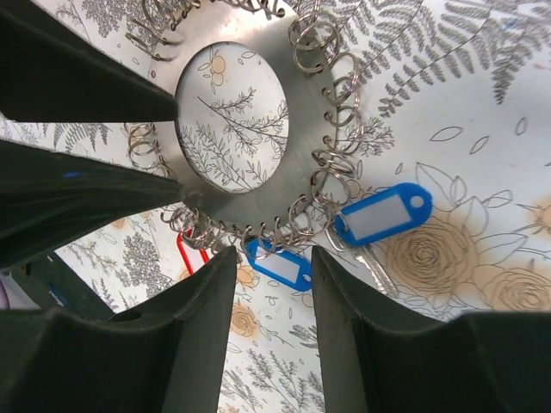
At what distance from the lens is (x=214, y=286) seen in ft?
0.321

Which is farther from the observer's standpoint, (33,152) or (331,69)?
(331,69)

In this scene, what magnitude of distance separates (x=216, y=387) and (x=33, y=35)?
0.435 feet

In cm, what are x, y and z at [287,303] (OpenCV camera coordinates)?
(0.8, 6.0, 21.7)

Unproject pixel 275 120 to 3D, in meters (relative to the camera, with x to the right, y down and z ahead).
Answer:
(0.000, -0.049, 0.186)

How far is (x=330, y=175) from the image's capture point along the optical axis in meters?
0.177

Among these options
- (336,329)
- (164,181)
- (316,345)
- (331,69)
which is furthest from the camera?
(316,345)

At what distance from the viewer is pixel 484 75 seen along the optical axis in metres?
0.131

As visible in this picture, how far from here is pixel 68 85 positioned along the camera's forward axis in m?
0.137

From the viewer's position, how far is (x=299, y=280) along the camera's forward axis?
0.671 ft

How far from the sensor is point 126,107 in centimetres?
15.5

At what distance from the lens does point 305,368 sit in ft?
0.738

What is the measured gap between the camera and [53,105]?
146 mm

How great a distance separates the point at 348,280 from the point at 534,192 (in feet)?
0.299

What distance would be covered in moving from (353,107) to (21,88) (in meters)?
0.138

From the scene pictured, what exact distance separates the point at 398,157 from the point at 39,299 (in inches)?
19.70

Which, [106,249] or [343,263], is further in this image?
[106,249]

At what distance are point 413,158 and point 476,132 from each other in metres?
0.027

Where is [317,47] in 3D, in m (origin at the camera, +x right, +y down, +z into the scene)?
(0.020, -0.078, 0.162)

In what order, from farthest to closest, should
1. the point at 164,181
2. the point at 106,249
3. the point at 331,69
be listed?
the point at 106,249 → the point at 331,69 → the point at 164,181

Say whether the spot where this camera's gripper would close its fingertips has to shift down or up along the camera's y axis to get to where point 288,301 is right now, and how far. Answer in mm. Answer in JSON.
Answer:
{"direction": "down", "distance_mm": 39}

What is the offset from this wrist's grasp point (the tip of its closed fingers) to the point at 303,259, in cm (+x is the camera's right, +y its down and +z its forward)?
(1.8, 1.0, 5.1)

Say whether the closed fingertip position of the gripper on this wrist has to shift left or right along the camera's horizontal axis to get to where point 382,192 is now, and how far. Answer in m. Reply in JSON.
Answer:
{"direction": "right", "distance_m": 0.053}

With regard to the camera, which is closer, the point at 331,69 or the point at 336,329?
the point at 336,329

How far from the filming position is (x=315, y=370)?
22.0 centimetres

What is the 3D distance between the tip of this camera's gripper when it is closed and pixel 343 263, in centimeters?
5.6

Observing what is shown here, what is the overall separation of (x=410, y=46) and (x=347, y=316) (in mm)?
121
